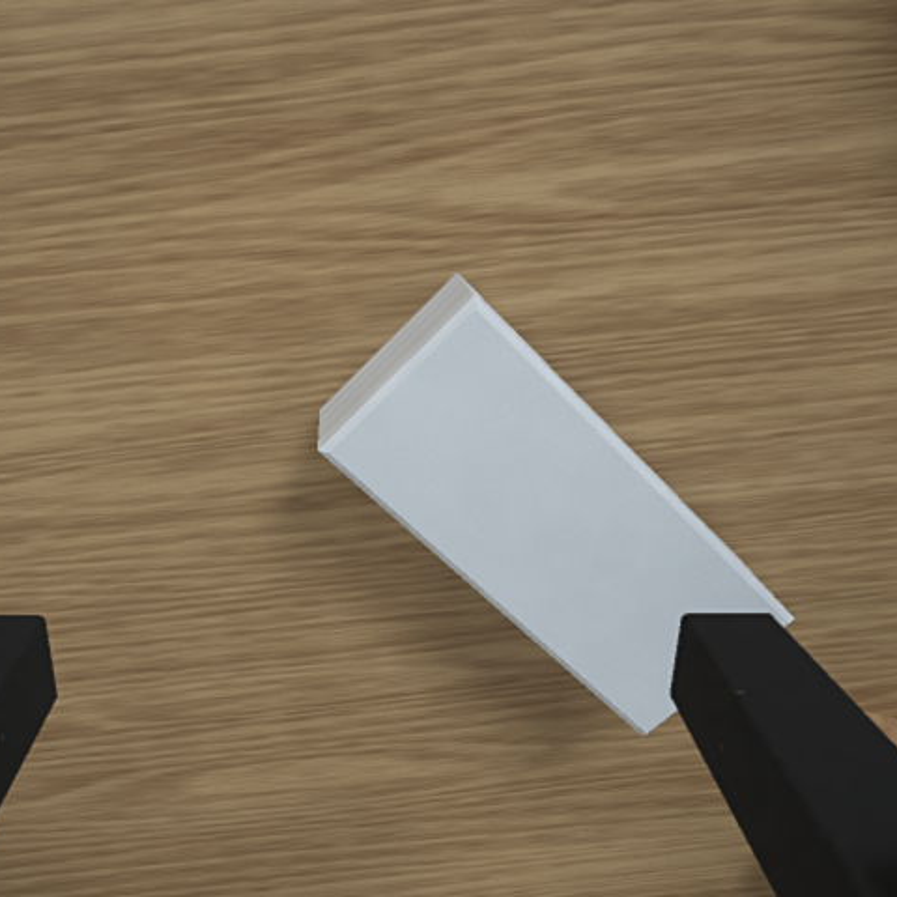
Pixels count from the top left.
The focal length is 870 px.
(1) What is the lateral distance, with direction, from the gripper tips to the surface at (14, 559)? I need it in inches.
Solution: left by 3.1 inches
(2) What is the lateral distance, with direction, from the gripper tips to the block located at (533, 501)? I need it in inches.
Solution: right by 1.3 inches
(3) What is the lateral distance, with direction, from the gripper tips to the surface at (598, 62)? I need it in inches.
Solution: right by 1.7 inches
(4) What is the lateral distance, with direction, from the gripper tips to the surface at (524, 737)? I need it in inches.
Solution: right by 1.6 inches
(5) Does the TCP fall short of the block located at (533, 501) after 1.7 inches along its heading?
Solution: yes
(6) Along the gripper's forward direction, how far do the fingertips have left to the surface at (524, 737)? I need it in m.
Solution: 0.096 meters
